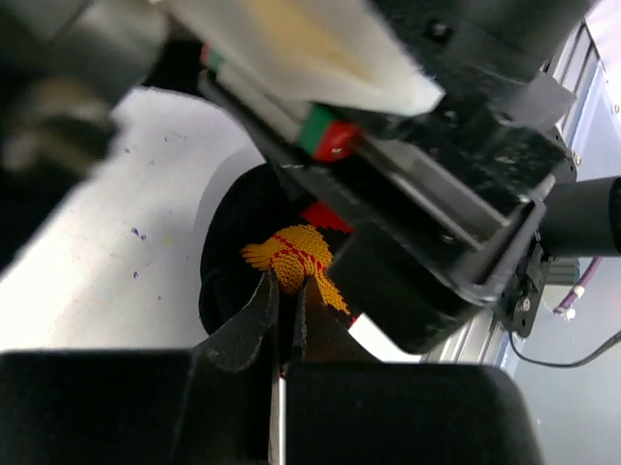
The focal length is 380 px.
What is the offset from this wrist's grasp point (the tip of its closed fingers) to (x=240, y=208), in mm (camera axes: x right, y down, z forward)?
(-23, -29, 10)

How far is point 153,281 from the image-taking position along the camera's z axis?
0.495ft

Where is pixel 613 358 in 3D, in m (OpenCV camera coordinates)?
(0.359, 0.146, 0.442)

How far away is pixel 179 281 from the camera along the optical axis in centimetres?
15.7

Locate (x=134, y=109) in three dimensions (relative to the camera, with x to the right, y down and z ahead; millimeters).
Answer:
(-70, -50, 150)

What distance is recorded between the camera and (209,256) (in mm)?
156

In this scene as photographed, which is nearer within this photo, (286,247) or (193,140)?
(286,247)

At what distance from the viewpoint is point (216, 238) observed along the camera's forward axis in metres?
0.16

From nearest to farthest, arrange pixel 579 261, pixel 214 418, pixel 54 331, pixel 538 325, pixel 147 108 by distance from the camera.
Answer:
pixel 214 418, pixel 54 331, pixel 147 108, pixel 538 325, pixel 579 261

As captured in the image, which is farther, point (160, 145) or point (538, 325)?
point (538, 325)

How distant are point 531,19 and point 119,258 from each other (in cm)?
14.4

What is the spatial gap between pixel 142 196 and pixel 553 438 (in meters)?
0.39

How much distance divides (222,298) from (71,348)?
0.181ft

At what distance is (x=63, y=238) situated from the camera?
0.439ft

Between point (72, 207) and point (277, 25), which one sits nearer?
point (277, 25)

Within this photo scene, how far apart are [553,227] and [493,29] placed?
29.0 cm

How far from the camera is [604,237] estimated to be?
0.28 metres

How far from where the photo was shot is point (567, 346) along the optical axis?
36.6cm

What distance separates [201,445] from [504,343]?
12.32 inches

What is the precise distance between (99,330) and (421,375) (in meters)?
0.14

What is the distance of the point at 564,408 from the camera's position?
35.4 centimetres

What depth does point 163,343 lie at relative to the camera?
0.15 m

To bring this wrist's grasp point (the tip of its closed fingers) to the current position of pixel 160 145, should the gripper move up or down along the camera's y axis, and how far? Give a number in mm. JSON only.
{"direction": "up", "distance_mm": 54}

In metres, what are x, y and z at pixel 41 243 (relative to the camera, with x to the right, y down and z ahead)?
(-0.093, 0.003, 0.130)

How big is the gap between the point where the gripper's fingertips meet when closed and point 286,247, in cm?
1.7

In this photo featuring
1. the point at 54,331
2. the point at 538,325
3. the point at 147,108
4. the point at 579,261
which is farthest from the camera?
the point at 579,261

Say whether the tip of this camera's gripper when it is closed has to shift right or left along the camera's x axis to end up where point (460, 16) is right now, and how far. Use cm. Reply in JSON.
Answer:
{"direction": "right", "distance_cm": 3.1}
